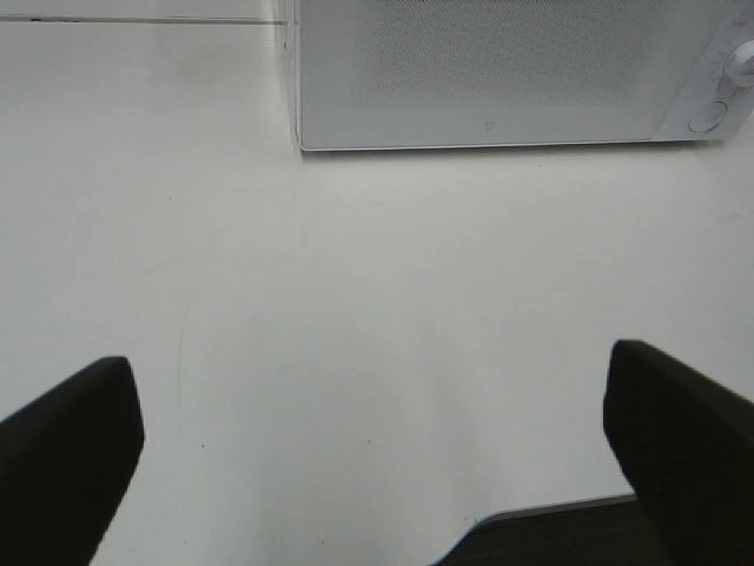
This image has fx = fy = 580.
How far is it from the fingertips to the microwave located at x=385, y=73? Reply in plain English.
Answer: That's about 391 millimeters.
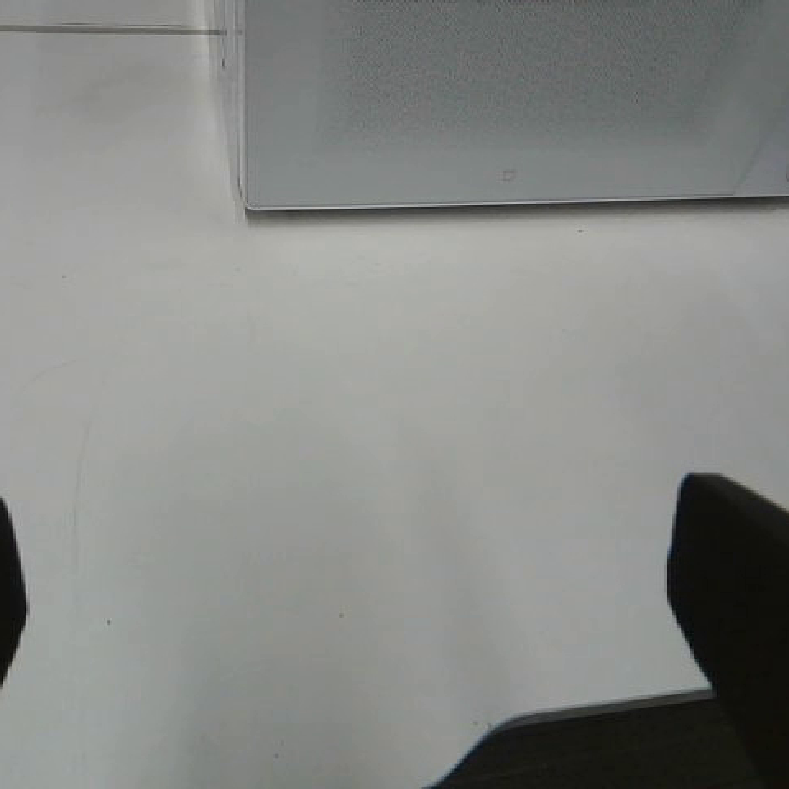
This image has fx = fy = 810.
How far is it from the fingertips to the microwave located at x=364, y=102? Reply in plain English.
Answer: That's about 391 millimeters.
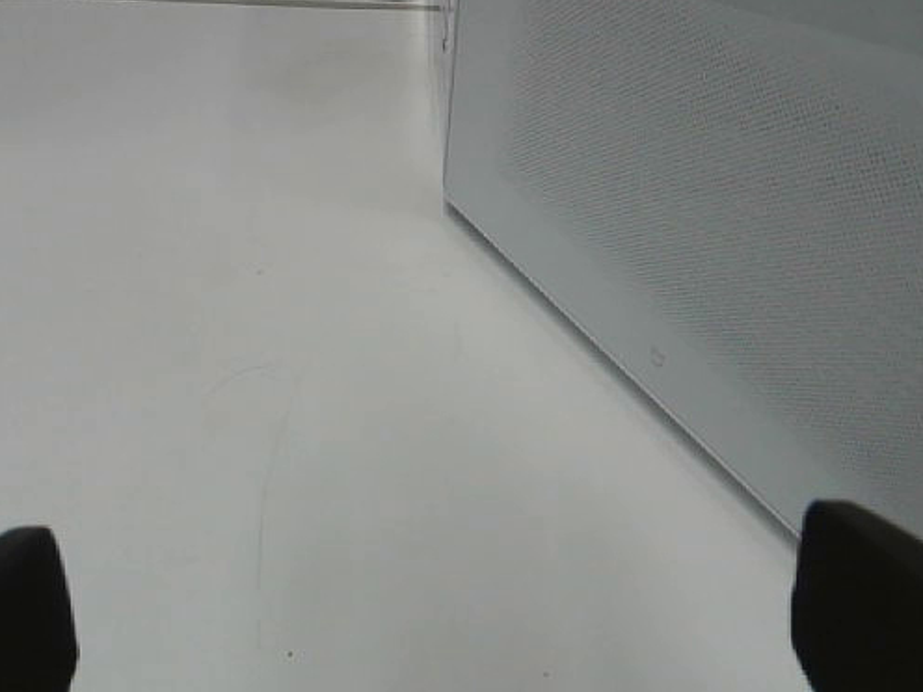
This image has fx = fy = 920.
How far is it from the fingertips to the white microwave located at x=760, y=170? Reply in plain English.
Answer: That's about 267 millimeters.
